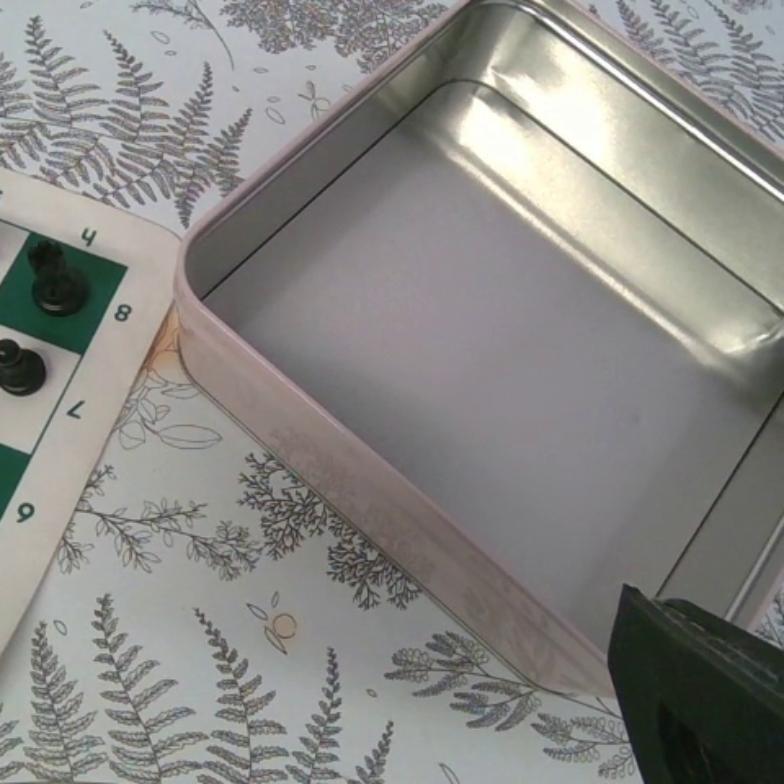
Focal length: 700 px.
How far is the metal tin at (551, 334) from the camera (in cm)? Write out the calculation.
Actual span: about 19.0 cm
Opposite edges: (373, 540), (736, 122)
Span in pixels = sqrt((736 - 373)^2 + (540 - 122)^2) = 554 px
Distance = focal length * actual span / span in pixels = 700 * 19.0 / 554 = 24.0 cm
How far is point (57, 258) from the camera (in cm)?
22.2
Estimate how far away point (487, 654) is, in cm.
22.2
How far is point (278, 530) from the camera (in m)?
0.227
